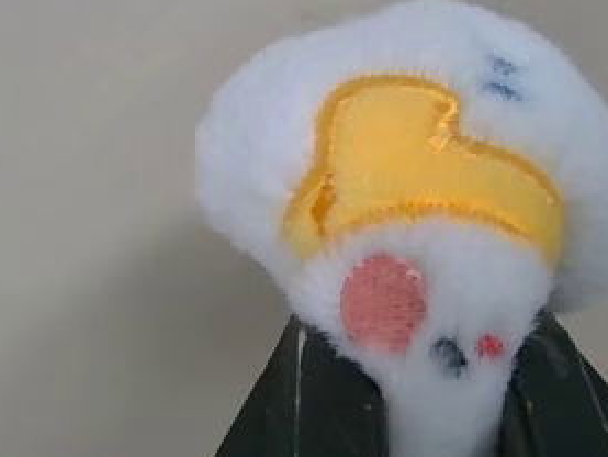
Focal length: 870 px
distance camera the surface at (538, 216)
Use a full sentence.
The depth of the surface at (538, 216) is 76 mm.

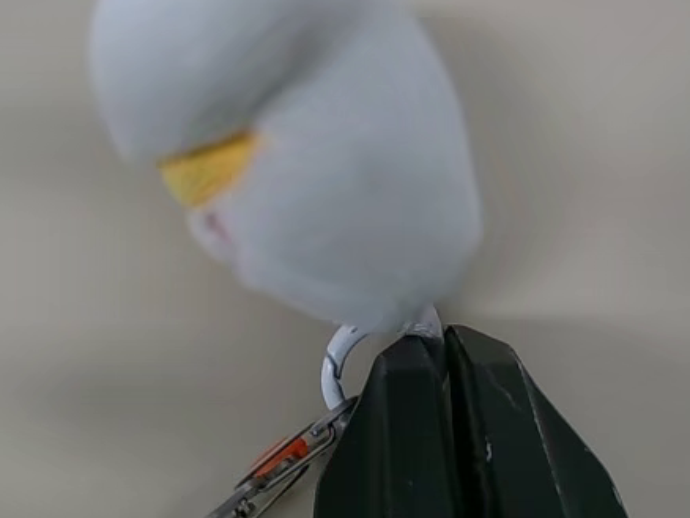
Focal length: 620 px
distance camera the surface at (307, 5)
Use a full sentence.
The depth of the surface at (307, 5) is 75 mm.

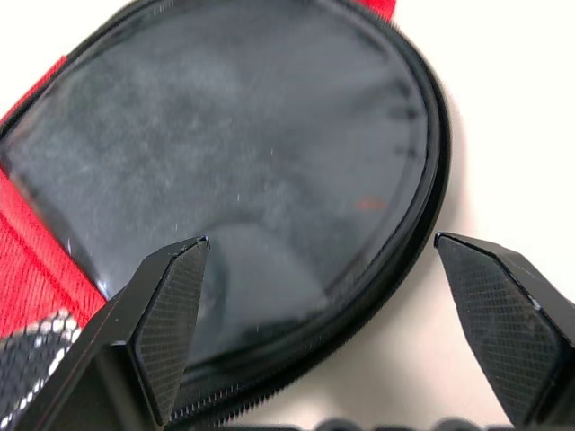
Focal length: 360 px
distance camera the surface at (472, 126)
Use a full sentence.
The depth of the surface at (472, 126) is 143 mm.

